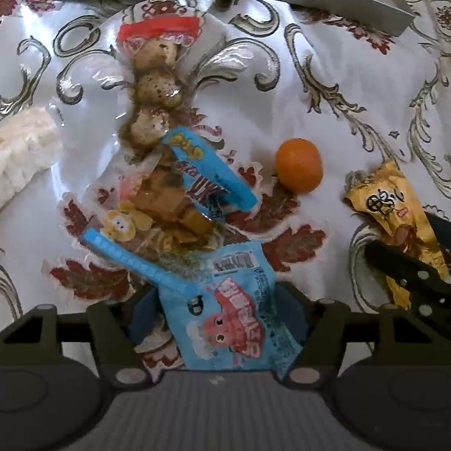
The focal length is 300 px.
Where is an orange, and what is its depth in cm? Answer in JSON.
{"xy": [298, 160], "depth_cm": 18.0}
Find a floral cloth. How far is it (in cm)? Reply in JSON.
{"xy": [438, 98], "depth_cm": 23.0}
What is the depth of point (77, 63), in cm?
16.2
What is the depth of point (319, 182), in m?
0.188
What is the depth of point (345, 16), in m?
0.210
